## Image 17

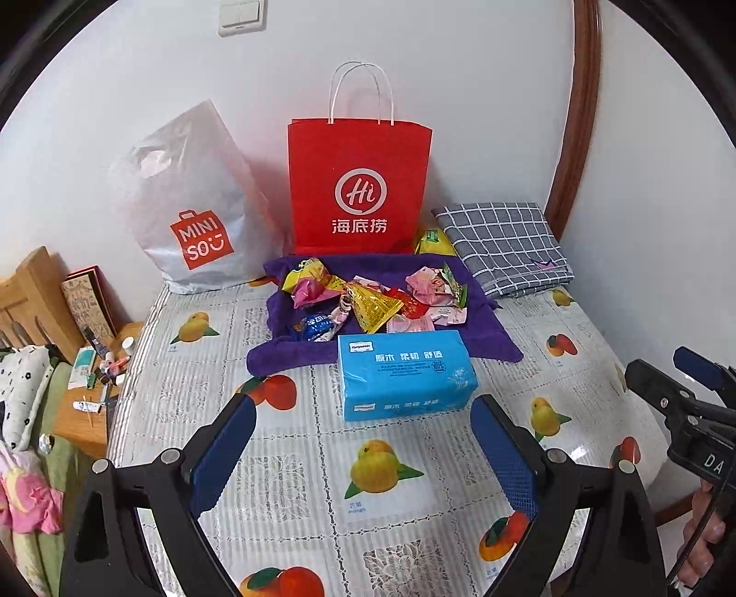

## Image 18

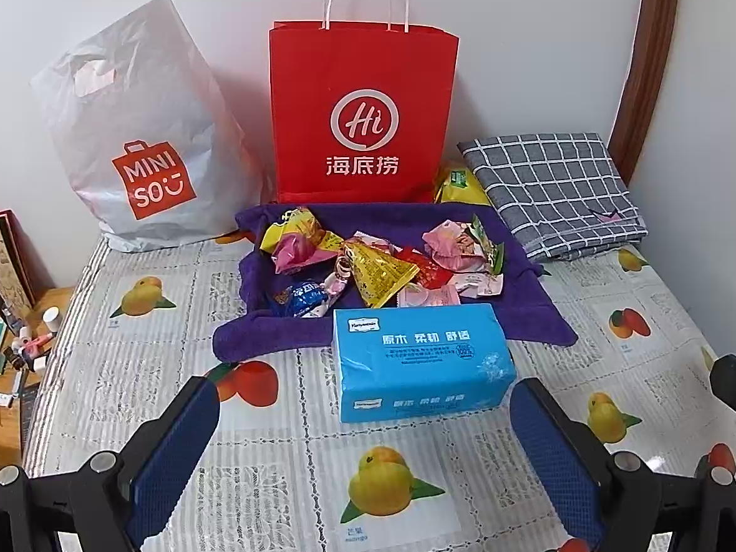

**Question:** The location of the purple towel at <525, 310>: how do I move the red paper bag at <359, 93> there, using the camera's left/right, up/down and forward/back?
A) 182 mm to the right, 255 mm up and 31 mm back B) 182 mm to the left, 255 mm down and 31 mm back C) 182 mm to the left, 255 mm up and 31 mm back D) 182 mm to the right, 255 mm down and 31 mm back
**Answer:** D)

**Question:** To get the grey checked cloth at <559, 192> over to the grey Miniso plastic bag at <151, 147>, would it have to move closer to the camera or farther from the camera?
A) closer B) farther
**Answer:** A)

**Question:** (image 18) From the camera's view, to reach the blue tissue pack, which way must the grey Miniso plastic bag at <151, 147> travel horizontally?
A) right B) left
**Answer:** A)

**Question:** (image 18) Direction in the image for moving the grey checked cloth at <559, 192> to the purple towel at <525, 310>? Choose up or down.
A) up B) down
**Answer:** B)

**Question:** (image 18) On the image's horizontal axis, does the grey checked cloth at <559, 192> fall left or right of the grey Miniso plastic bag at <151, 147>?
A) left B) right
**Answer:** B)

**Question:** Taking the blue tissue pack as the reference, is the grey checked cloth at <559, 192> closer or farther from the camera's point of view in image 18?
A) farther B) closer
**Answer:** A)

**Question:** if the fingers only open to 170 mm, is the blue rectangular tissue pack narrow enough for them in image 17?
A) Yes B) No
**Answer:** A)

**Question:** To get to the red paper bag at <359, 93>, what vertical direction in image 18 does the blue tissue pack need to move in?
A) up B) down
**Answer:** A)

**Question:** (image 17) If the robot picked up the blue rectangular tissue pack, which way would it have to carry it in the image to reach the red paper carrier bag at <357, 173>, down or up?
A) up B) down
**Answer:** A)

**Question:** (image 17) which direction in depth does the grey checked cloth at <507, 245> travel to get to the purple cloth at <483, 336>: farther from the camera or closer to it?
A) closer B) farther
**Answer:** A)

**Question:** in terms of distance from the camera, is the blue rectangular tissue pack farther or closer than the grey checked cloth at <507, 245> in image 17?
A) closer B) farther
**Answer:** A)

